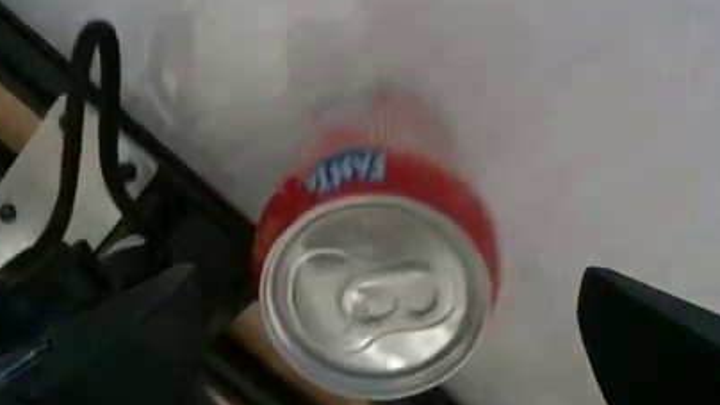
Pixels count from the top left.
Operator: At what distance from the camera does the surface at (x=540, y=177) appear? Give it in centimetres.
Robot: Around 25.3 centimetres
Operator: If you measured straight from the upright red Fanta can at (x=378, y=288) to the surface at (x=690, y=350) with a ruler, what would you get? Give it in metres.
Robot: Around 0.076 metres
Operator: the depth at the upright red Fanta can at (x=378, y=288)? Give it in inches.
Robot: Around 5.7 inches
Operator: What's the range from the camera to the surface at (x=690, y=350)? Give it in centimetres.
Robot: Around 7.9 centimetres
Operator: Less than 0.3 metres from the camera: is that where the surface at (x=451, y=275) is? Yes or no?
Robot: Yes
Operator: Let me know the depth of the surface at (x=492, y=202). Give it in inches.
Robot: Around 10.1 inches
